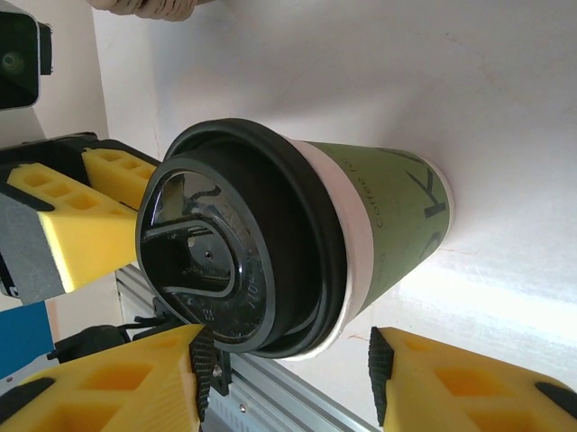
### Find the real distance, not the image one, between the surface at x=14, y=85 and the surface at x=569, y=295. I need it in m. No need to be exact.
0.26 m

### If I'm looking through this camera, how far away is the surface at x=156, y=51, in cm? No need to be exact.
41 cm

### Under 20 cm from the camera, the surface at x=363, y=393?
no

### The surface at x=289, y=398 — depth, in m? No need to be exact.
0.33 m

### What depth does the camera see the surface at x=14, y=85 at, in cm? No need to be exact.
16 cm

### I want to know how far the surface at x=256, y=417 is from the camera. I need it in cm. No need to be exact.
38 cm

